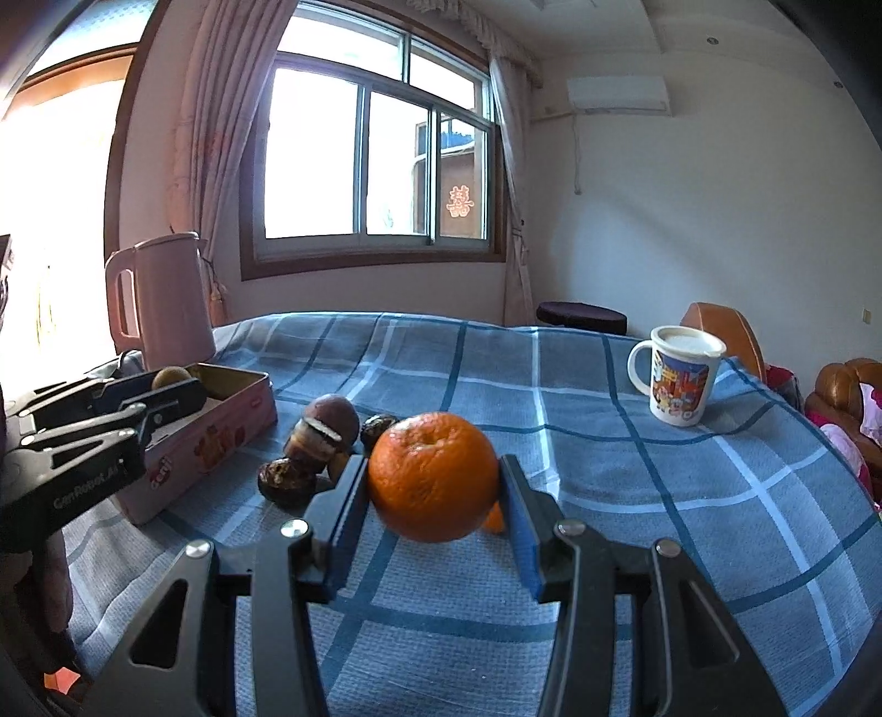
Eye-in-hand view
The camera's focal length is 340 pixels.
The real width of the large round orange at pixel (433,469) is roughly 4.2cm.
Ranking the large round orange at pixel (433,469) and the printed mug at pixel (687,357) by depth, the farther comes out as the printed mug.
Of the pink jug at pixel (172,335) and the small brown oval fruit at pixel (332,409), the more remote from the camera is the pink jug.
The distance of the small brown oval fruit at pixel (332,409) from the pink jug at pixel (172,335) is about 36.9cm.
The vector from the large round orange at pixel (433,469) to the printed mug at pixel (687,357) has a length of 32.5cm.
